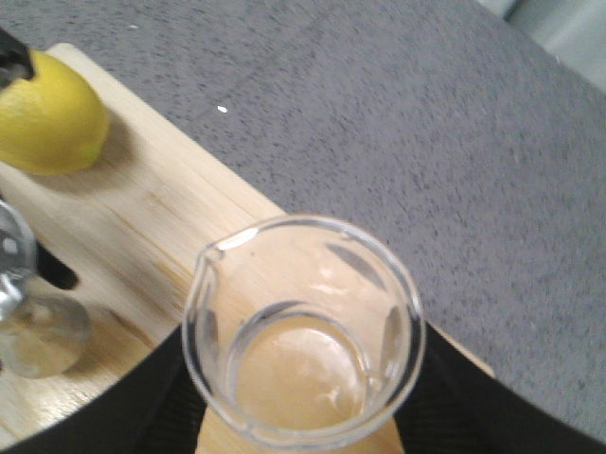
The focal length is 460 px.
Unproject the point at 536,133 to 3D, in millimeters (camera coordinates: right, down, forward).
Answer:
(199, -72, 405)

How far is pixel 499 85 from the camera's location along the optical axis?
418 millimetres

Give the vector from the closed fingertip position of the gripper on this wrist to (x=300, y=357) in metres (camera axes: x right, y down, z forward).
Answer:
(-0.003, 0.012, 0.027)

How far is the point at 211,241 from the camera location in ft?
0.96

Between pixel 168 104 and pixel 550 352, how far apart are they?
0.33 meters

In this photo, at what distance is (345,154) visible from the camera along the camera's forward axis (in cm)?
35.8

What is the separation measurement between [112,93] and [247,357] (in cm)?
24.8

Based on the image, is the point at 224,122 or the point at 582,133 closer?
the point at 224,122

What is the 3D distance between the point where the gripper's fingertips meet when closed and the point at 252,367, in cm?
3.0

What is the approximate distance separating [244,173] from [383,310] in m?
0.23

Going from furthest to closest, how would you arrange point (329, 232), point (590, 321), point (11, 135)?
point (590, 321) > point (11, 135) > point (329, 232)

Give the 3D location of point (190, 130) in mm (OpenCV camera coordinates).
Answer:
(-85, -63, 340)

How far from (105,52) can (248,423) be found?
33.1 cm

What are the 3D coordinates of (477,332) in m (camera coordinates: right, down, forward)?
(0.118, 0.080, 0.323)

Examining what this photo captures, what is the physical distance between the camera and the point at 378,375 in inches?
5.08

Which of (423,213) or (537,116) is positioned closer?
(423,213)

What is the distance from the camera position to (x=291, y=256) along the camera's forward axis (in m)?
0.12

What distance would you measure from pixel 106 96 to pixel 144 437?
0.973 feet

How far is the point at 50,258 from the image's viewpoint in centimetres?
16.3

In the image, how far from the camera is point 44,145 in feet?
0.80

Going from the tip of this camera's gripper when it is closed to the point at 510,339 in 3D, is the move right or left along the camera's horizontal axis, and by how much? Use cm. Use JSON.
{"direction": "right", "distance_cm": 14.1}

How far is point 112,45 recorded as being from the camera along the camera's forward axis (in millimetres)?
352

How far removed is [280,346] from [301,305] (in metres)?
0.02

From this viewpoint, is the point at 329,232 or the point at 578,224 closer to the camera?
the point at 329,232

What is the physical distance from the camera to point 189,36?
1.219ft

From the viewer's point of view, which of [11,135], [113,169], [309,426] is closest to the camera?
[309,426]

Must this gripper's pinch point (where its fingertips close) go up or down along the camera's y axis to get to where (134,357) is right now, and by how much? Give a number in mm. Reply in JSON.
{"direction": "down", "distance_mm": 45}
